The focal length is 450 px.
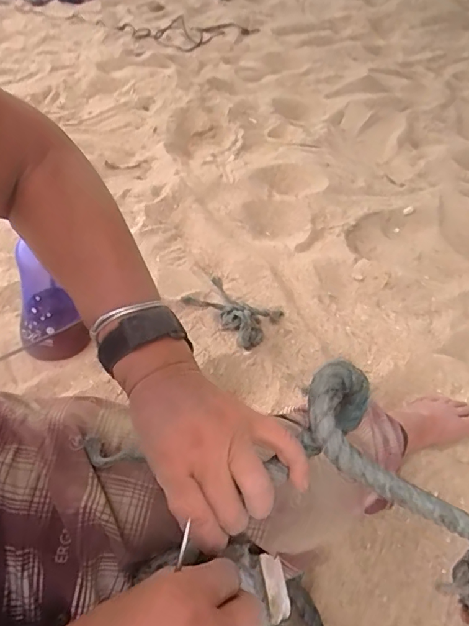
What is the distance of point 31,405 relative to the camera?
0.39 m

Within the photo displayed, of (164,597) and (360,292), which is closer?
(164,597)

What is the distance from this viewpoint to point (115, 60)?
1652mm

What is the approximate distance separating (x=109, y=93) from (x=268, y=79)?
0.58 m

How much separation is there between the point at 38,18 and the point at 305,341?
184.9 centimetres

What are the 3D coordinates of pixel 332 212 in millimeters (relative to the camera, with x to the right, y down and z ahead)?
(227, -233, 1053)

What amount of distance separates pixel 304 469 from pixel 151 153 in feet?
3.63

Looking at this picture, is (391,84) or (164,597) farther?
(391,84)

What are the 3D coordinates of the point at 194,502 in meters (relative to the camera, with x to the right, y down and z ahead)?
(-0.023, 0.108, 0.258)

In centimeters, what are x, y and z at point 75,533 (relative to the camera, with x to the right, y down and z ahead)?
(-11.5, 15.9, 32.8)

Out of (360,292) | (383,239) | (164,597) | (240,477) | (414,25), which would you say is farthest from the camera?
(414,25)

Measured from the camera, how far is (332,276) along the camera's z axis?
36.99 inches

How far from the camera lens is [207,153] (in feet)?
4.13

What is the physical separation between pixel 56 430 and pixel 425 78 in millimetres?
1720

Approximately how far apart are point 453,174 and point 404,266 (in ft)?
1.60

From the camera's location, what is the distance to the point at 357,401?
0.32m

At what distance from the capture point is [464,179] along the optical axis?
124.6 centimetres

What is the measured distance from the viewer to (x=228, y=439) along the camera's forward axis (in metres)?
0.27

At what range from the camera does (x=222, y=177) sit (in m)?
1.15

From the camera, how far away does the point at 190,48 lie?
70.80 inches

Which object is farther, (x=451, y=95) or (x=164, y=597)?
(x=451, y=95)

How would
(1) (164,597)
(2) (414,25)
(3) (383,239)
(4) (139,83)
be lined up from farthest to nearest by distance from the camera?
(2) (414,25) → (4) (139,83) → (3) (383,239) → (1) (164,597)

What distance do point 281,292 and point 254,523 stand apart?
0.62m
